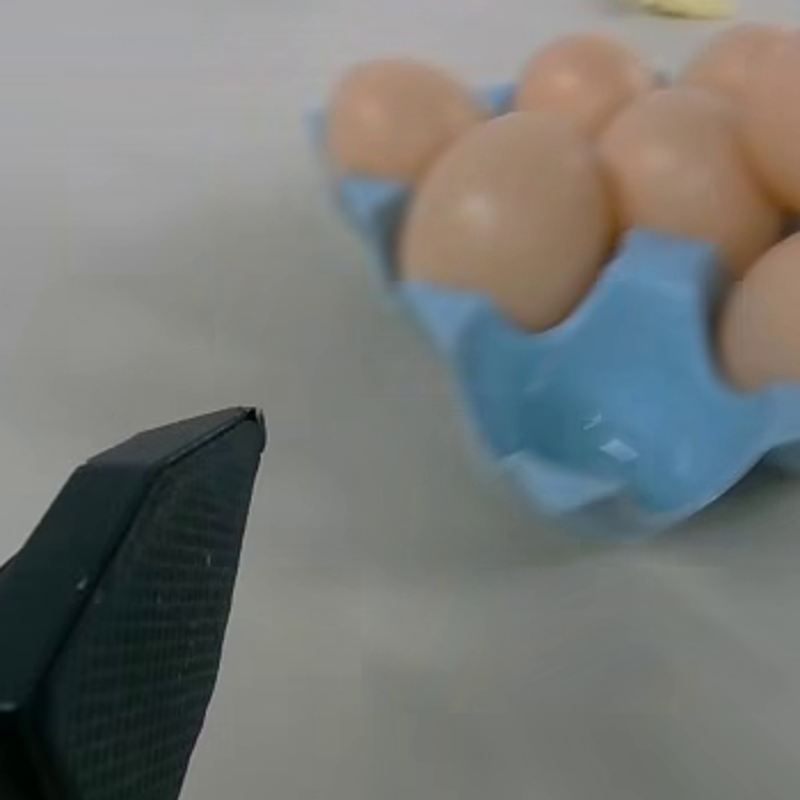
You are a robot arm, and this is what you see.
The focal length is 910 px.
2 centimetres: is the tan eggs wider than that? Format: JSON Answer: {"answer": true}
How far does the camera sit from the light blue egg carton in centimetres? Format: JSON Answer: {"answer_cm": 16.3}
